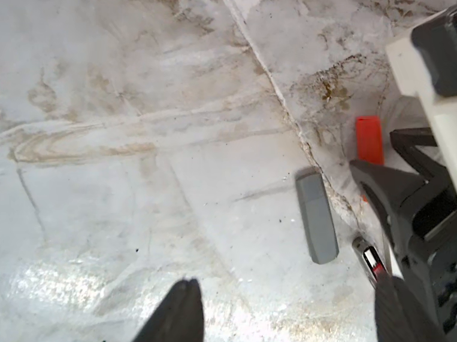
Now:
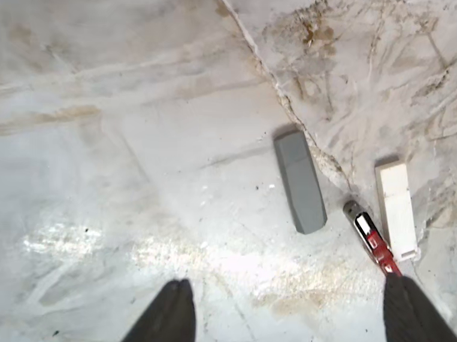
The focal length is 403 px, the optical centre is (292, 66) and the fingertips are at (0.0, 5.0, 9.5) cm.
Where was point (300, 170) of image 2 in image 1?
[317, 207]
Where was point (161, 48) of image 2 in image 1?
[209, 98]
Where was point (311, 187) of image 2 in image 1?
[326, 223]
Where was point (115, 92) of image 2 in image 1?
[169, 133]
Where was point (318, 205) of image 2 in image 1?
[331, 239]
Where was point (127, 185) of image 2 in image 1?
[173, 213]
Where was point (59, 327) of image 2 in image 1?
[106, 337]
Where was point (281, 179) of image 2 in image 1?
[301, 214]
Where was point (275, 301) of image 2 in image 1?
[291, 325]
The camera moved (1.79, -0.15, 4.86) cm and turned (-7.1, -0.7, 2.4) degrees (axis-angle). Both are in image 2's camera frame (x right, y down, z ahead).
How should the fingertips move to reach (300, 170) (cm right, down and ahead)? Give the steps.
Match in image 1: (317, 207)
Lens distortion: small
With the camera's turn undone = (317, 207) rotated by (7.1, 0.7, -2.4) degrees = (326, 152)
Parallax in x = 326 - 300 = 26 px
Pixels from centre = 326 - 292 = 34 px
Depth = (focal length · move right - pixels from centre · move ahead) / parallax = (403 · 1.79 - 34 · 4.86) / 26 = (721.37 - 165.24) / 26 = 556.13 / 26 = 21.4 cm
Right of the camera ≈ 0.4 cm
Down from the camera ≈ 5.1 cm
From the fingertips = (right, down, depth) - fingertips = (0.4, 5.1, 21.4) - (0.0, 5.0, 9.5) = (0.4, 0.1, 11.9) cm
Between the fingers? no
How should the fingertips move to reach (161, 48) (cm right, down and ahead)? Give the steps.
Match in image 1: (209, 98)
Lens distortion: small
With the camera's turn undone = (209, 98) rotated by (7.1, 0.7, -2.4) degrees = (215, 51)
Parallax in x = 215 - 161 = 54 px
Pixels from centre = 215 - 292 = -77 px
Depth = (focal length · move right - pixels from centre · move ahead) / parallax = (403 · 1.79 - (-77) · 4.86) / 54 = (721.37 - (-374.22)) / 54 = 1095.59 / 54 = 20.3 cm
Right of the camera = (x - centre x) · depth / focal length = (161 - 292) · 20.3 / 403 = -6.6 cm
Down from the camera = (y - centre y) · depth / focal length = (48 - 66) · 20.3 / 403 = -0.9 cm
From the fingertips = (right, down, depth) - fingertips = (-6.6, -0.9, 20.3) - (0.0, 5.0, 9.5) = (-6.6, -5.9, 10.8) cm
Between the fingers? no
